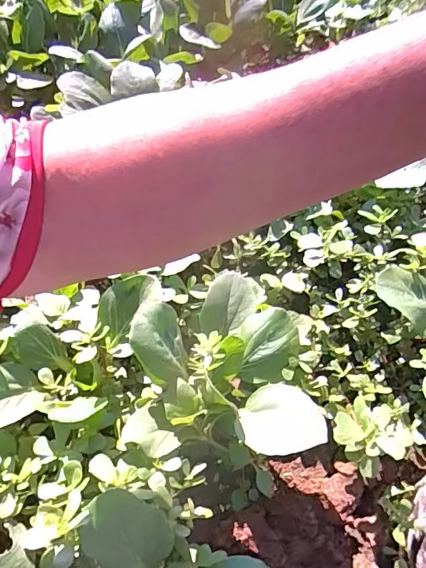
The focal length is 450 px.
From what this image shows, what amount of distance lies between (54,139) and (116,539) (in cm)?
28.2

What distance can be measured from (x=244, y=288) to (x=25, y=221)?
0.282 metres

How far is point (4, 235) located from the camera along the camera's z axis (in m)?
0.200

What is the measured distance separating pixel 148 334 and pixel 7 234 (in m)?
0.186

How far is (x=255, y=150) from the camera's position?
188 millimetres

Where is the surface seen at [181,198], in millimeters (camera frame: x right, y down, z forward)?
(-14, -39, 205)

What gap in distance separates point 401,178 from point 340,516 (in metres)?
0.356

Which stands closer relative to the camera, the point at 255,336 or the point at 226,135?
the point at 226,135

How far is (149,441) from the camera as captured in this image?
36.6 cm

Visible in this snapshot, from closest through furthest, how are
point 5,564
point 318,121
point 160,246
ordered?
1. point 318,121
2. point 160,246
3. point 5,564

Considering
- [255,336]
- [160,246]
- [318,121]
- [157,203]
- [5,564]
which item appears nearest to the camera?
[318,121]

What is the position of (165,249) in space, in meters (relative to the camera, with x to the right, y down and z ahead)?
(-0.025, -0.018, 0.231)

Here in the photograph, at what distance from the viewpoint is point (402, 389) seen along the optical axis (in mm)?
488

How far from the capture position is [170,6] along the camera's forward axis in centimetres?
63.6

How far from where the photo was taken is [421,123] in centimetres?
17.6

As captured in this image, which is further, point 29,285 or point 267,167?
point 29,285

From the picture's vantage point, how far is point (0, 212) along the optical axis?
193 millimetres

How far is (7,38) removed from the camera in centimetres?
61.6

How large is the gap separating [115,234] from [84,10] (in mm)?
524

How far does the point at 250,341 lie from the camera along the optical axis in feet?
1.377

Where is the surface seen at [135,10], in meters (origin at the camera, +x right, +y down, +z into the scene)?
(-0.113, -0.399, 0.658)

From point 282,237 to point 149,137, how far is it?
0.322m

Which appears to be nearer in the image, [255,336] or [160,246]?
[160,246]
